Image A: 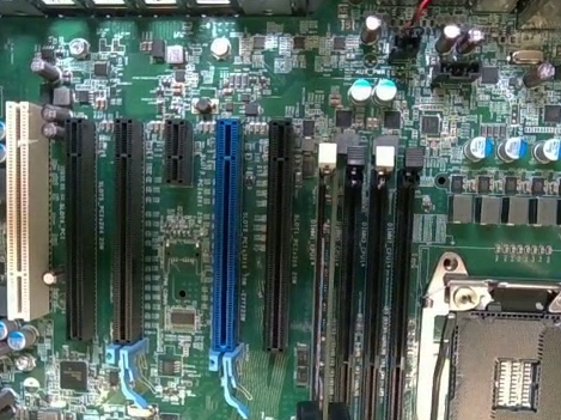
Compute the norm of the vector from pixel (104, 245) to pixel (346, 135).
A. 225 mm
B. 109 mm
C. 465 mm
B
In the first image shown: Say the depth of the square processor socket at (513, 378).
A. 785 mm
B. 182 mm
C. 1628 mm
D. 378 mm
B
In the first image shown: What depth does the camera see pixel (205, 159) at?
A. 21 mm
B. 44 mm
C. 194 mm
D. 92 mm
C
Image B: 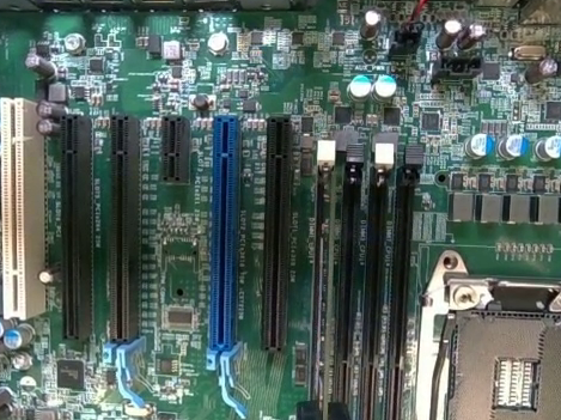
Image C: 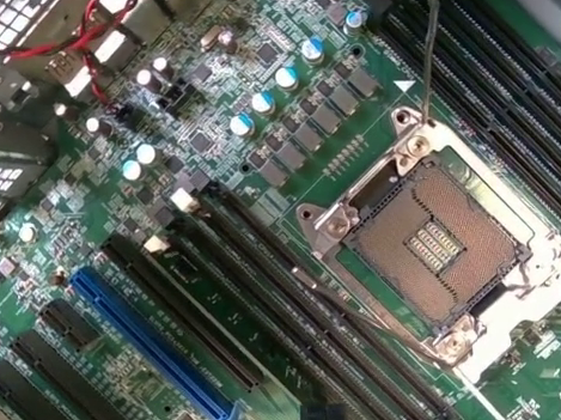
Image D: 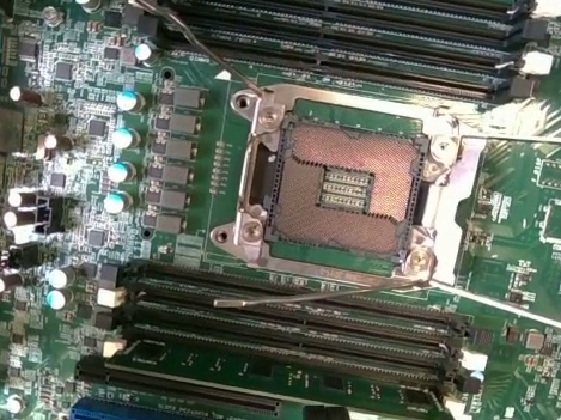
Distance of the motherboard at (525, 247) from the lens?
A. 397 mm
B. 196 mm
B
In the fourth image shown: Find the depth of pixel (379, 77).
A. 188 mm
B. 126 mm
A
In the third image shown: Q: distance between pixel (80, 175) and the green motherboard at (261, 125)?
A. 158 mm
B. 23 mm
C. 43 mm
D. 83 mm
D
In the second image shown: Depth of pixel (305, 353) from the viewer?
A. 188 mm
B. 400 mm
A
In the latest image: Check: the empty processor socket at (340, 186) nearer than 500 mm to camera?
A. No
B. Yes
B
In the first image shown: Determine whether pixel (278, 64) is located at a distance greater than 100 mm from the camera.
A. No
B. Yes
B
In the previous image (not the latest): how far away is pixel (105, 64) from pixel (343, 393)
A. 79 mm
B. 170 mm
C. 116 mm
B
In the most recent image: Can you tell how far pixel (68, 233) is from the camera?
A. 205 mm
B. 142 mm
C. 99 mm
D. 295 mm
A
